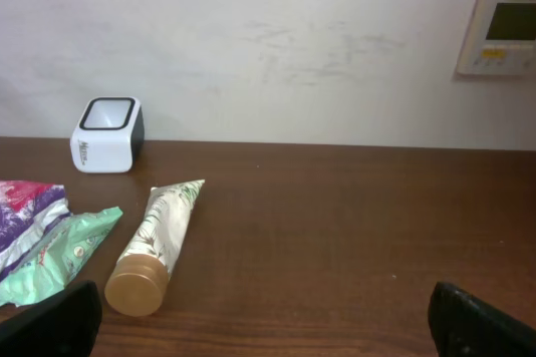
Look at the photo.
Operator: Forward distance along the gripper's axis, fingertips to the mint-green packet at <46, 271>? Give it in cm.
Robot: approx. 14.8 centimeters
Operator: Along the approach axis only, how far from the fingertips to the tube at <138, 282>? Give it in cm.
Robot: approx. 13.6 centimeters
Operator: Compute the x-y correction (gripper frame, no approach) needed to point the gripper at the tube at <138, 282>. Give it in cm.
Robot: 10.3 centimeters left, 11.8 centimeters down
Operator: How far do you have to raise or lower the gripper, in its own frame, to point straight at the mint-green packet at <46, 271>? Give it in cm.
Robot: 11.7 centimeters down
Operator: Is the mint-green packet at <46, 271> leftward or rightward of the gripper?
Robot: left
